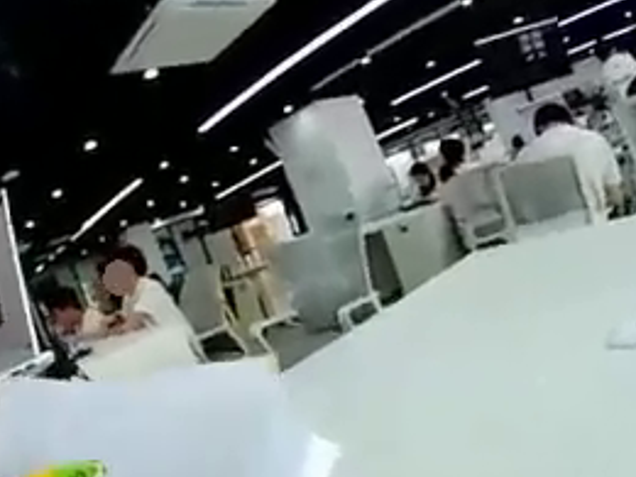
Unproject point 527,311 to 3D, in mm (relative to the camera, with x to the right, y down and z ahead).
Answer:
(258, 80, 587)

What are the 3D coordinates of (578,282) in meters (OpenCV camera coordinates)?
(0.350, 0.045, 0.621)

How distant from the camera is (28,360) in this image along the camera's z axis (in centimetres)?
60.9

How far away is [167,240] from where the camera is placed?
5509 millimetres

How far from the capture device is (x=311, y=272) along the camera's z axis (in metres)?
2.712

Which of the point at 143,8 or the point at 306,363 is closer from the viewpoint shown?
the point at 306,363

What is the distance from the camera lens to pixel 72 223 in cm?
505.5

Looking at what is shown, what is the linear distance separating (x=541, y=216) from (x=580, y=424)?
212.8 cm

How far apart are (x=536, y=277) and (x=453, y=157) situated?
3333 mm

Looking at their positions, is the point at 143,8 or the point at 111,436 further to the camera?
the point at 143,8

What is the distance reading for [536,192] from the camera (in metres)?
2.209

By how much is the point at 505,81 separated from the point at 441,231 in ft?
4.199

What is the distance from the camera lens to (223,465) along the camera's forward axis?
24.6 cm

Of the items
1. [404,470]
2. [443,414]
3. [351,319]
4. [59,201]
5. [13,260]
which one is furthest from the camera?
[59,201]

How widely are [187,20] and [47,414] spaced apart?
335.1cm

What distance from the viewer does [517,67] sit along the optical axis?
272.0 centimetres

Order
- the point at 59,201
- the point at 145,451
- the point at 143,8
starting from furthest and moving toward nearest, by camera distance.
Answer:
the point at 59,201 → the point at 143,8 → the point at 145,451

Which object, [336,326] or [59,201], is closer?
[336,326]

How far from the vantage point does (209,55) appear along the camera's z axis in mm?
3809

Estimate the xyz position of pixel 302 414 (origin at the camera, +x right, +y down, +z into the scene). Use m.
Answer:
(-0.013, 0.184, 0.520)

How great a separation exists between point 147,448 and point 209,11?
11.112 ft

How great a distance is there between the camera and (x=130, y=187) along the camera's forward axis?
5420 millimetres

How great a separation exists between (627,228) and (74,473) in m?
0.896
